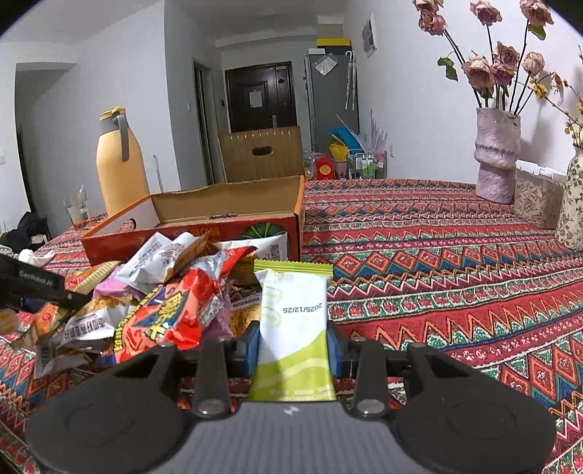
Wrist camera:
1. For this image, is the camera closer to the point at (503, 376) or not, when compared with the point at (172, 276)?
a. Yes b. No
a
2. What is the distance between the camera and the point at (377, 50)?
a. 155.4cm b. 46.2cm c. 84.8cm
a
3. Is the point at (434, 150) nearer to the camera than the point at (108, 221), or the other way round?
a. the point at (434, 150) b. the point at (108, 221)
b
4. checking depth order, the point at (292, 97) or the point at (60, 287) nearer the camera?
a. the point at (292, 97) b. the point at (60, 287)
b
5. What is the distance between the point at (292, 97) and the point at (60, 287), measured point to point?
a. 1398.2cm b. 284.7cm c. 822.6cm d. 483.9cm
d
